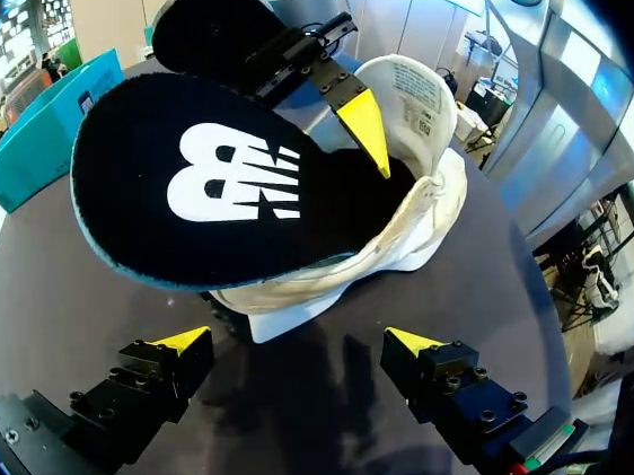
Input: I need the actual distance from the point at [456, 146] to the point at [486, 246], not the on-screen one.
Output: approx. 204 millimetres
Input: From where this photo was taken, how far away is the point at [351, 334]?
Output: approx. 180 millimetres
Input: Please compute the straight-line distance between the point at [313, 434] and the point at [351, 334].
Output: approx. 89 millimetres
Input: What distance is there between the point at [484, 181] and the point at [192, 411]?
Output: approx. 472 millimetres
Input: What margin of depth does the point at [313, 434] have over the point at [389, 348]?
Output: approx. 34 millimetres
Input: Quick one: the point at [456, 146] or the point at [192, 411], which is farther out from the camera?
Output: the point at [456, 146]
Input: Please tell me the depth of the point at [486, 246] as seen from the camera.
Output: approx. 245 millimetres
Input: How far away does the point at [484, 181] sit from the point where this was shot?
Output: approx. 313 millimetres
